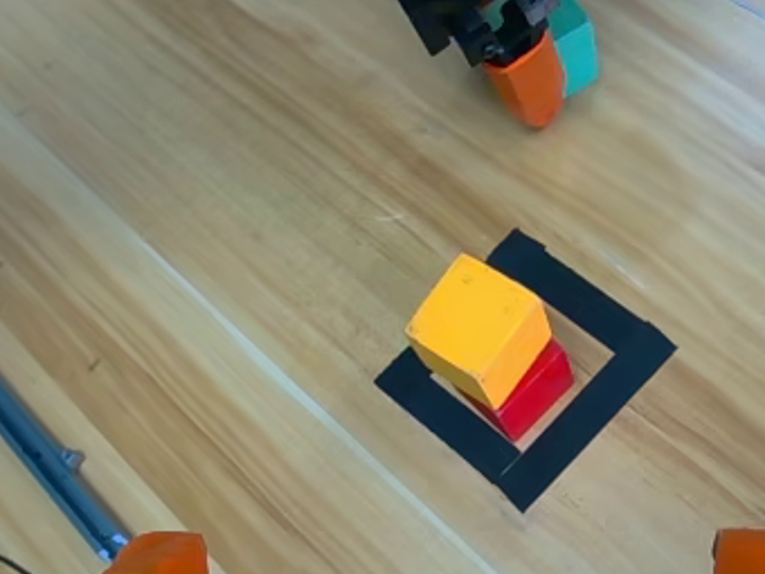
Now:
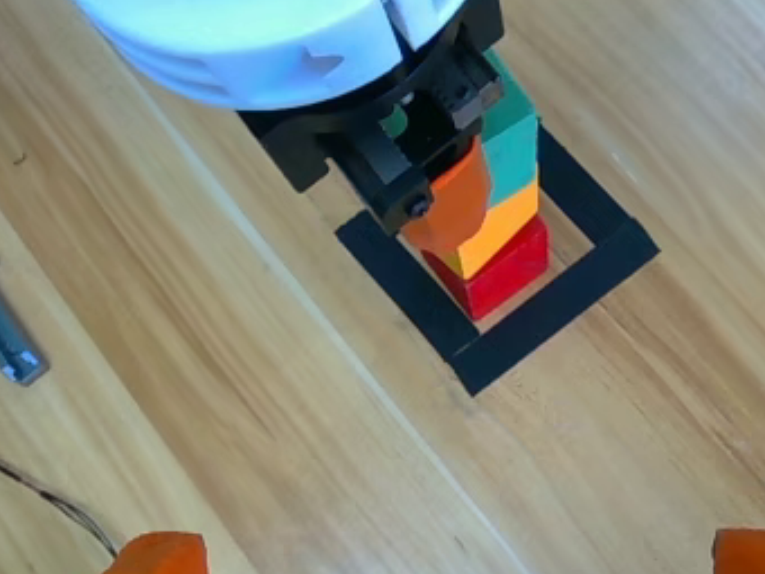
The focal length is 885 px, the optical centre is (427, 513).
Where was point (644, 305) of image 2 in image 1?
[671, 400]
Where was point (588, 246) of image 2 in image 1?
[608, 355]
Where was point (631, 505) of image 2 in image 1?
out of view
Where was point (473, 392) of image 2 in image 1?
[523, 508]
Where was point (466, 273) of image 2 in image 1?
[496, 404]
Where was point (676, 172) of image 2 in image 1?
[679, 272]
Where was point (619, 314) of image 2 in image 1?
[649, 412]
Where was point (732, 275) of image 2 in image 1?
[750, 358]
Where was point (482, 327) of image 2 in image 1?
[522, 446]
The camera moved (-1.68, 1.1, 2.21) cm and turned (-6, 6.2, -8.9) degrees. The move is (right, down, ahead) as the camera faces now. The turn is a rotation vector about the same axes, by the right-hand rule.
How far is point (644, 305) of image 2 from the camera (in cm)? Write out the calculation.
Match in image 1: (671, 400)
Lens distortion: small
Corrected for the turn = (671, 400) rotated by (6, -6.2, 8.9) degrees = (595, 340)
Parallax in x = 595 - 644 = -49 px
Pixels from centre = 595 - 427 = 168 px
Depth = (focal length × move right - pixels from centre × move ahead) / parallax = (885 × (-1.68) - 168 × 2.21) / (-49) = (-1486.8 - 371.28) / (-49) = -1858.08 / (-49) = 37.9 cm
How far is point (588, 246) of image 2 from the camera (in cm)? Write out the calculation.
Match in image 1: (608, 355)
Lens distortion: small
Corrected for the turn = (608, 355) rotated by (6, -6.2, 8.9) degrees = (543, 284)
Parallax in x = 543 - 588 = -45 px
Pixels from centre = 543 - 427 = 116 px
Depth = (focal length × move right - pixels from centre × move ahead) / parallax = (885 × (-1.68) - 116 × 2.21) / (-45) = (-1486.8 - 256.36) / (-45) = -1743.16 / (-45) = 38.7 cm
